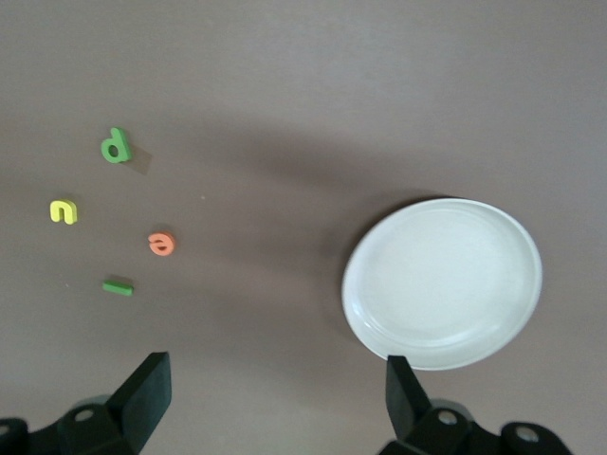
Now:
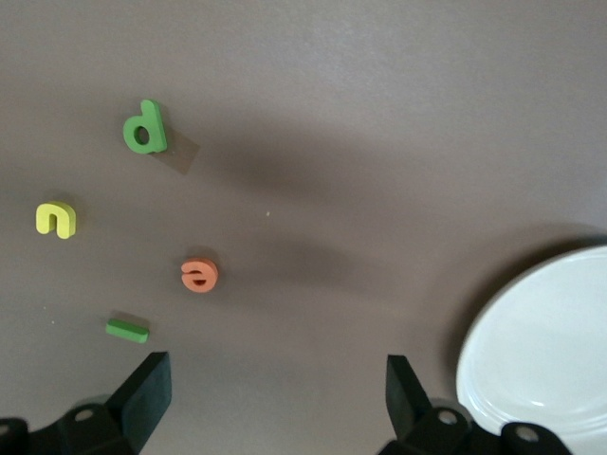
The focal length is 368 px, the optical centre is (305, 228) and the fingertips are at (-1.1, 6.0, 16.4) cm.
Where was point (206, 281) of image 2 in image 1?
[166, 247]
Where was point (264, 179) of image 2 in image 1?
[198, 174]
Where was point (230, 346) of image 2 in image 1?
[189, 293]
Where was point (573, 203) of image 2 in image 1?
[408, 175]
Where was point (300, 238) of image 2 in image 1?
[228, 212]
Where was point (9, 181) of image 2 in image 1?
[31, 187]
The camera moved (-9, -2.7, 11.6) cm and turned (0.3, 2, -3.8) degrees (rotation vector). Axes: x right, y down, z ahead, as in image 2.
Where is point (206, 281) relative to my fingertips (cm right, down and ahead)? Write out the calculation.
Same point in image 1: (166, 247)
Lens distortion: small
With the camera's turn undone = (166, 247) rotated by (-0.3, -2, 3.8) degrees = (150, 239)
Disparity in x = 150 - 206 = -56 px
Pixels from centre = 150 - 305 = -155 px
Depth = (focal length * move right - pixels from centre * move ahead) / disparity = (368 * (-9) - (-155) * 11.6) / (-56) = (-3312 - (-1798)) / (-56) = -1514 / (-56) = 27.0 cm
Right of the camera ~ -7.4 cm
Down from the camera ~ 3.8 cm
From the fingertips = (right, down, depth) - fingertips = (-7.4, 3.8, 27.0) - (-1.1, 6.0, 16.4) = (-6.3, -2.2, 10.6) cm
Would the fingertips close on that exact spot? no
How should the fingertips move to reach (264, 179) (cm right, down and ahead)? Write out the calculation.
Same point in image 1: (198, 174)
Lens distortion: small
With the camera's turn undone = (198, 174) rotated by (-0.3, -2, 3.8) degrees = (188, 168)
Disparity in x = 188 - 264 = -76 px
Pixels from centre = 188 - 305 = -117 px
Depth = (focal length * move right - pixels from centre * move ahead) / disparity = (368 * (-9) - (-117) * 11.6) / (-76) = (-3312 - (-1357.2)) / (-76) = -1954.8 / (-76) = 25.7 cm
Right of the camera = (x - centre x) * depth / focal length = (264 - 305) * 25.7 / 368 = -2.9 cm
Down from the camera = (y - centre y) * depth / focal length = (179 - 228) * 25.7 / 368 = -3.4 cm
From the fingertips = (right, down, depth) - fingertips = (-2.9, -3.4, 25.7) - (-1.1, 6.0, 16.4) = (-1.8, -9.4, 9.3) cm
Would the fingertips close on that exact spot? no
